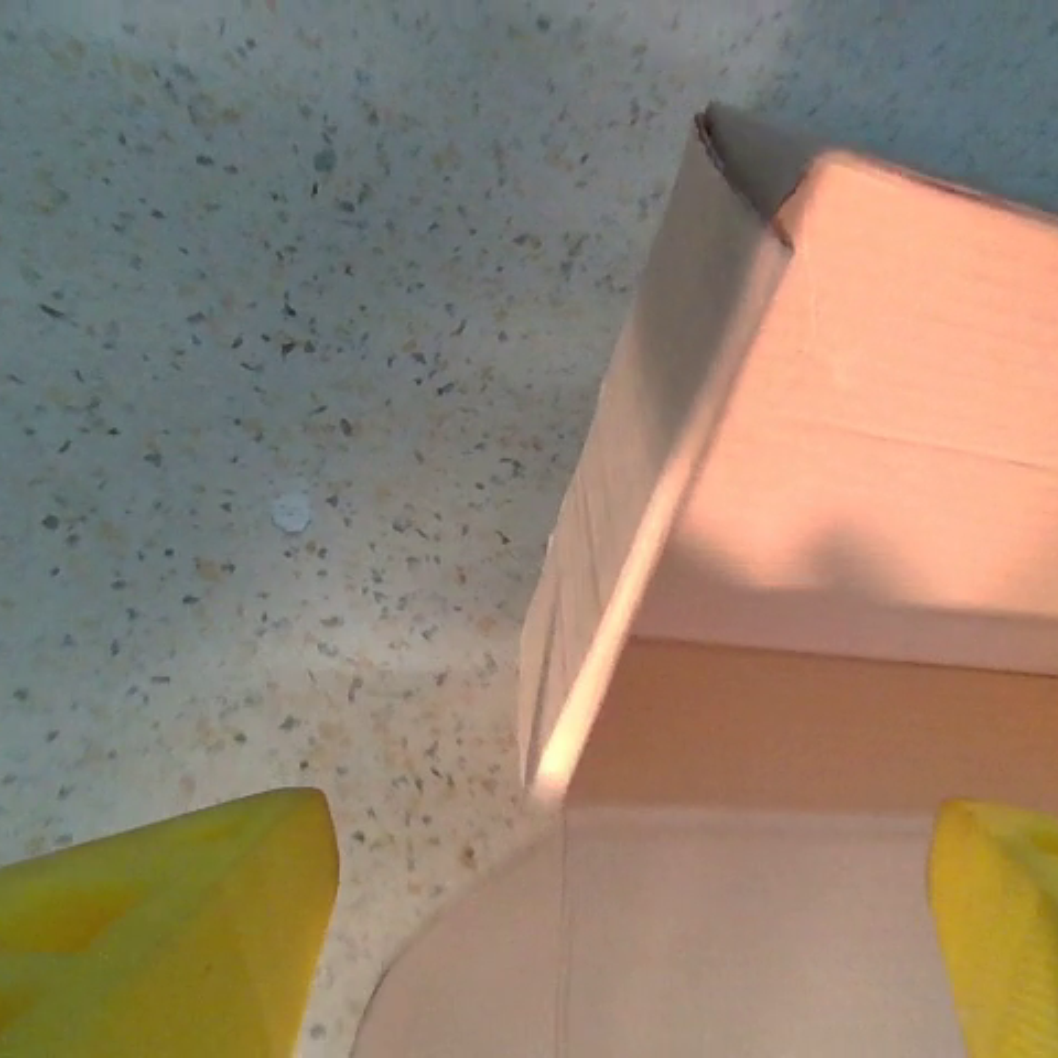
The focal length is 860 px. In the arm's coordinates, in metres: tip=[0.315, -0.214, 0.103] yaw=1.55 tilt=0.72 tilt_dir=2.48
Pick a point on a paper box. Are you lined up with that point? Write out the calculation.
Paper box: at (924, 430)
Going straight down, the gripper lands at: (423, 729)
Error right in the picture ≈ 0.072 m
Error up in the picture ≈ 0.057 m
Picture right, in the arm's axes = (cos(yaw), sin(yaw)) = (cos(1.55), sin(1.55)) = (0.021, 1.000)
Picture up, in the arm's axes = (-sin(yaw), cos(yaw)) = (-1.000, 0.021)
Move = error right × picture right + error up × picture up = 0.072 × (0.021, 1.000) + 0.057 × (-1.000, 0.021) = (-0.055, 0.073) m
Target = tip + move = (0.315, -0.214) + (-0.055, 0.073) = (0.260, -0.141) m
Distance to move = √((-0.055)² + 0.073²) = 0.091 m
Lined up (within 0.02 m)? 0.091 ≥ 0.02, so no
